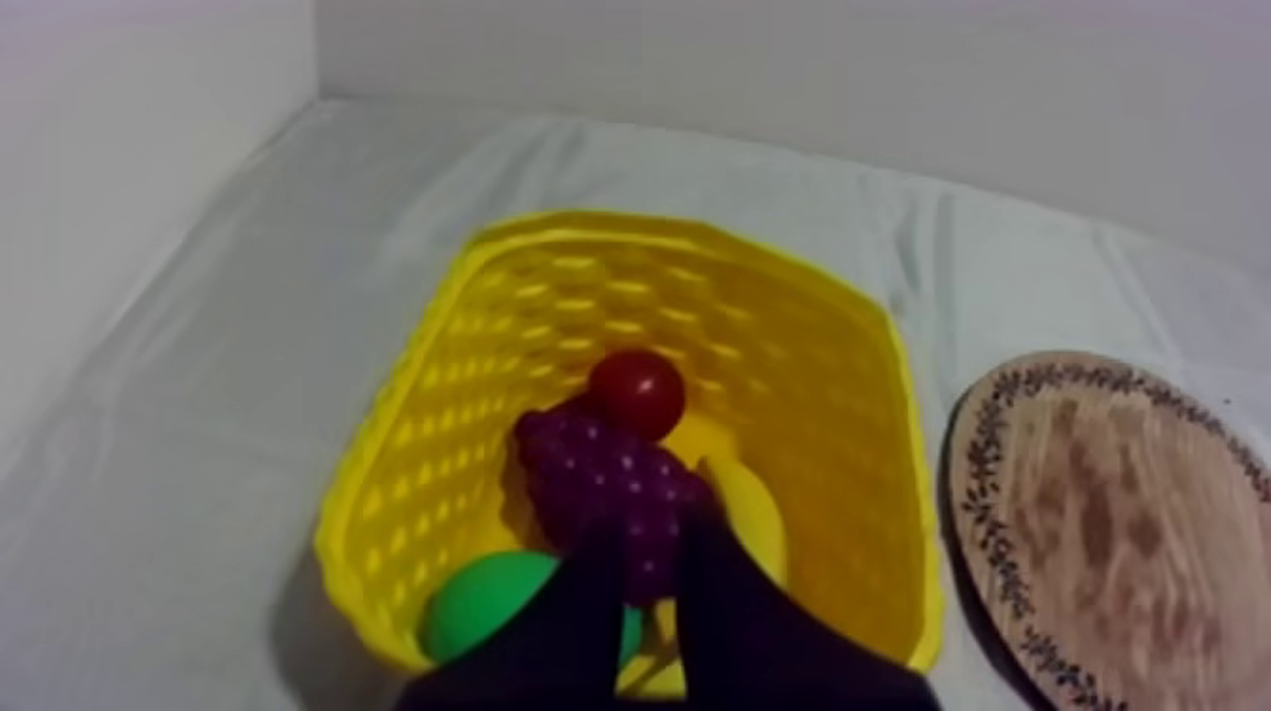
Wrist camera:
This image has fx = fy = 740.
Input: What distance is the small red fruit from the camera at? Report lengths in cm. Roughly is fine. Leave out the unit.
Output: 34
Input: Is the width of the small red fruit above 2 cm?
Output: Yep.
Input: Give me the depth of the yellow basket. Report lengths in cm. Roughly is fine. Leave out the unit.
Output: 32
